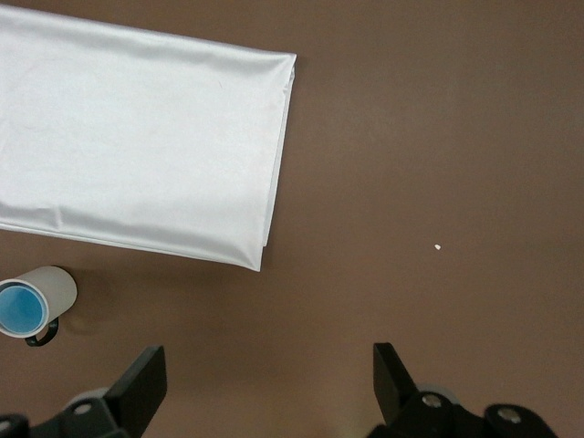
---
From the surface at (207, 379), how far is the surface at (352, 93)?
Close to 21.9 in.
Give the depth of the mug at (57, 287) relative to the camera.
The depth is 22.2 in.
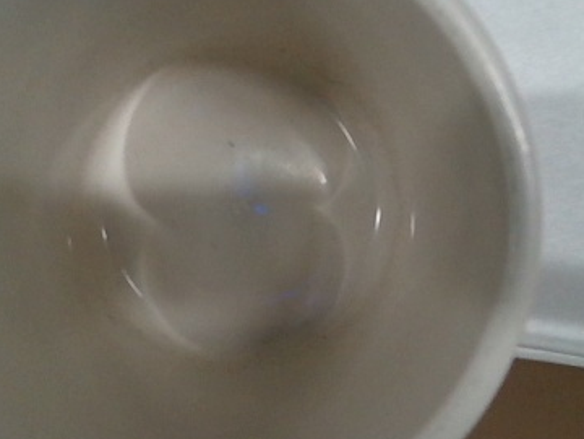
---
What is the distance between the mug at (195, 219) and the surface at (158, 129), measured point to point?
I get 1.1 in.
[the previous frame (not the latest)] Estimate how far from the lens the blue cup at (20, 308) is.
Close to 21.0 in.
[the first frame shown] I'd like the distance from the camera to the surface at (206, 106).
Roughly 22.1 in.
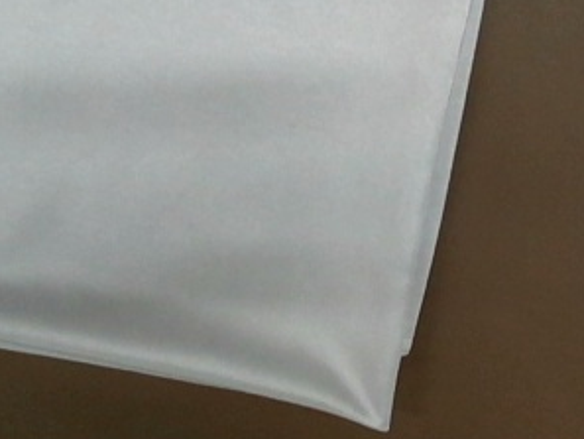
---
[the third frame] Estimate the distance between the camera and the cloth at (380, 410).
16.7 in, roughly.
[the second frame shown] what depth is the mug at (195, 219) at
Roughly 7.0 in from the viewpoint.
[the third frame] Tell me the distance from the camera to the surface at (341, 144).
I'd estimate 15.8 in.
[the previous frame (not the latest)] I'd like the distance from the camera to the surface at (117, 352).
The depth is 6.2 in.
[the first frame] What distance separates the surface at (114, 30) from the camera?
Its depth is about 21.3 in.
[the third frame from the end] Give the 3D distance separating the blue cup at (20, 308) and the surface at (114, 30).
Close to 17.8 in.
